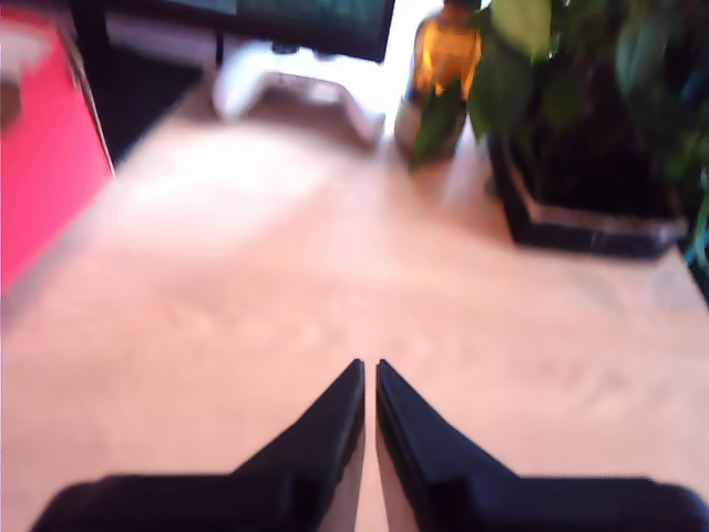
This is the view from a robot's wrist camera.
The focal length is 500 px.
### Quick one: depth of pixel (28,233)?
About 29cm.

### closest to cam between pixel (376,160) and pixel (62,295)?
Pixel (62,295), by the look of it.

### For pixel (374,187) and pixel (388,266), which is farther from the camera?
That would be pixel (374,187).

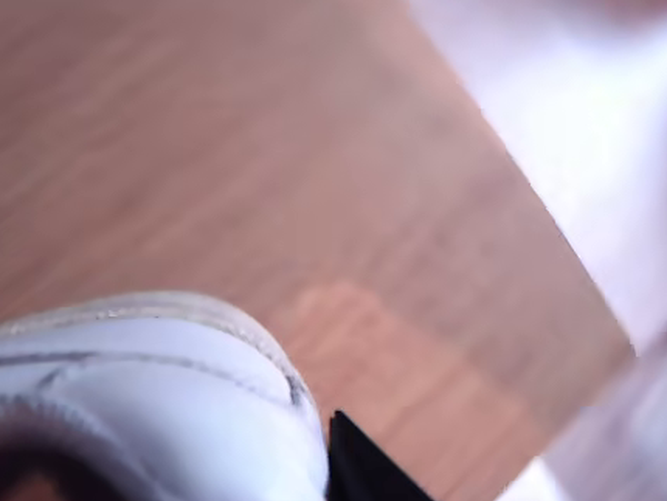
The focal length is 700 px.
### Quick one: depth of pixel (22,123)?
About 23cm.

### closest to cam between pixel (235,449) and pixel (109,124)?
Pixel (235,449), by the look of it.

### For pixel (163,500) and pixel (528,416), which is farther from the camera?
That would be pixel (528,416).

